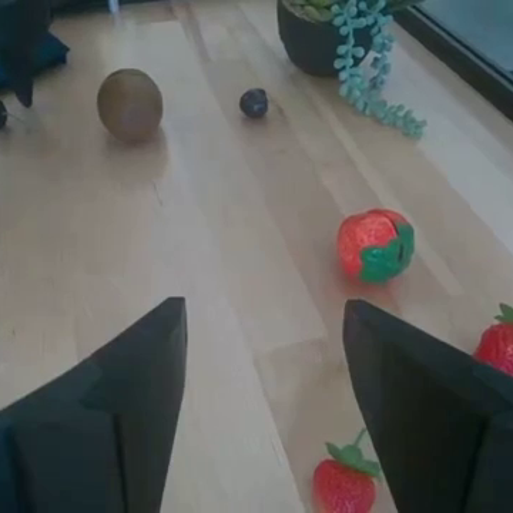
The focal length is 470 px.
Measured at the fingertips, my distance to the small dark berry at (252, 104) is 32cm.
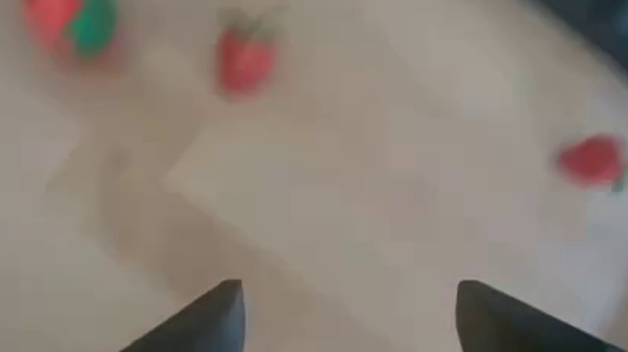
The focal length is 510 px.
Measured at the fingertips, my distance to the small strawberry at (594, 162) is 27cm.
